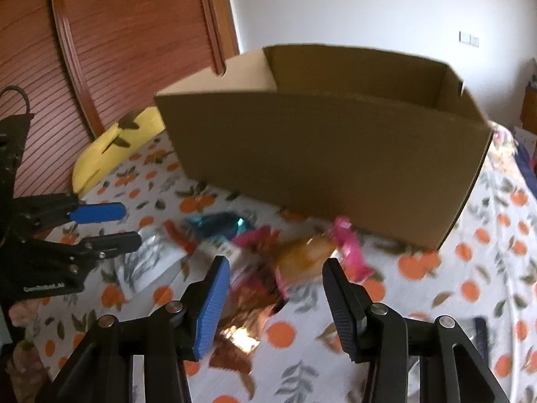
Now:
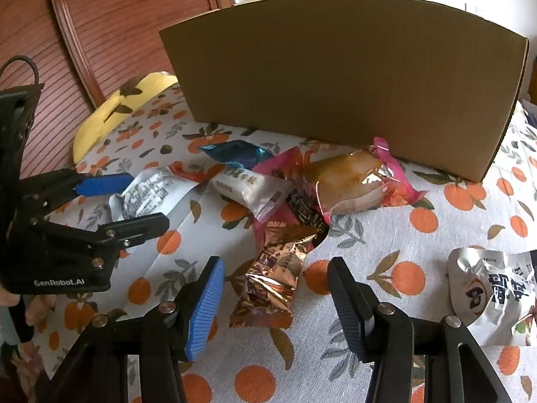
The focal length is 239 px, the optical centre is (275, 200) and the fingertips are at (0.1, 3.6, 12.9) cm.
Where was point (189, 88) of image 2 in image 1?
[182, 152]
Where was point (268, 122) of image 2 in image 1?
[250, 190]
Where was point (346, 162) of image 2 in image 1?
[304, 248]
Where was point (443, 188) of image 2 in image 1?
[397, 260]
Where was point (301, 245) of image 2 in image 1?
[264, 311]
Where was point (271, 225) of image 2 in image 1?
[244, 290]
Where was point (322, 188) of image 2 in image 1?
[283, 269]
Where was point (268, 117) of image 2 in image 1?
[250, 185]
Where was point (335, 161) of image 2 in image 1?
[295, 246]
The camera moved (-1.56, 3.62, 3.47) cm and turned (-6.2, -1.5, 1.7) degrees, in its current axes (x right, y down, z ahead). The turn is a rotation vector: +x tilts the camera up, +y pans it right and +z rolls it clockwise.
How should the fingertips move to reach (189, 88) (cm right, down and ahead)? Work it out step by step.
Match in image 1: (182, 152)
Lens distortion: too large to triangulate
Depth ≈ 22.5 cm
Right of the camera ≈ -9.2 cm
Down from the camera ≈ -12.0 cm
From the fingertips = (right, down, depth) − fingertips = (-9.2, -12.0, 22.5) − (0.1, 3.6, 12.9) = (-9.3, -15.6, 9.6) cm
Is that point where the fingertips would close? no
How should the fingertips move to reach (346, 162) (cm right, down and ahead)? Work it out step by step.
Match in image 1: (304, 248)
Lens distortion: small
Without the rotation = (304, 248) rotated by (6.2, 1.5, -1.7) degrees = (311, 221)
Disparity in y = 221 − 162 = 59 px
Pixels from centre = 221 − 200 = 21 px
Depth = (focal length × move down − pixels from centre × move ahead) / disparity = (239 × 3.62 − 21 × 3.47) / 59 = (865.18 − 72.87) / 59 = 792.31 / 59 = 13.4 cm
Right of the camera = (x − centre x) × depth / focal length = (346 − 275) × 13.4 / 239 = 4.0 cm
Down from the camera = (y − centre y) × depth / focal length = (162 − 200) × 13.4 / 239 = -2.1 cm
From the fingertips = (right, down, depth) − fingertips = (4.0, -2.1, 13.4) − (0.1, 3.6, 12.9) = (3.9, -5.7, 0.5) cm
Is that point where the fingertips would close? no
